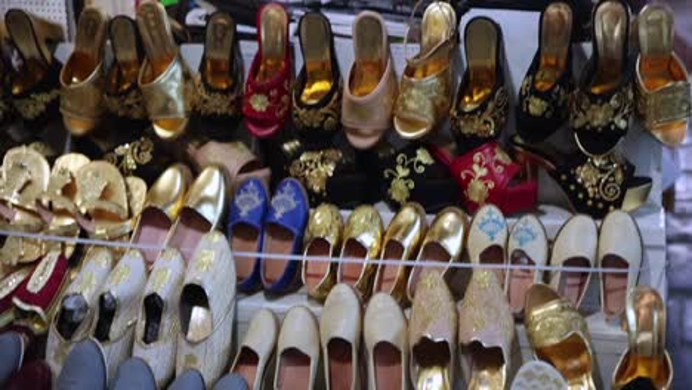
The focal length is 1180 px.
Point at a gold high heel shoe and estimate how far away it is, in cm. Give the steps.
Location: (85, 76)
Edge pixels: (77, 135), (93, 8)
Apparent size = √((93 - 77)² + (135 - 8)²) = 128 px
Actual size ≈ 21.3 cm
Distance = focal length · actual size / apparent size = 1180 · 21.3 / 128 = 196.4 cm
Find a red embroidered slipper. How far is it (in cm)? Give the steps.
Location: (490, 179)
Edge pixels: (432, 149), (536, 203)
Apparent size = √((536 - 432)² + (203 - 149)²) = 117 px
Actual size ≈ 18.3 cm
Distance = focal length · actual size / apparent size = 1180 · 18.3 / 117 = 184.6 cm
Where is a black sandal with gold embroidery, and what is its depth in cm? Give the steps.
Location: (589, 178)
Edge pixels: (513, 149), (646, 198)
Apparent size = √((646 - 513)² + (198 - 149)²) = 142 px
Actual size ≈ 21.9 cm
Distance = focal length · actual size / apparent size = 1180 · 21.9 / 142 = 182.0 cm
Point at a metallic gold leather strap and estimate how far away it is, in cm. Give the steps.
Location: (85, 96)
Edge pixels: (68, 115), (102, 68)
Apparent size = √((102 - 68)² + (115 - 68)²) = 58 px
Actual size ≈ 9.6 cm
Distance = focal length · actual size / apparent size = 1180 · 9.6 / 58 = 195.3 cm
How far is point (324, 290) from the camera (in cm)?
180.0
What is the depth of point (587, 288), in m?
1.789
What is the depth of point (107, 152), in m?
2.001
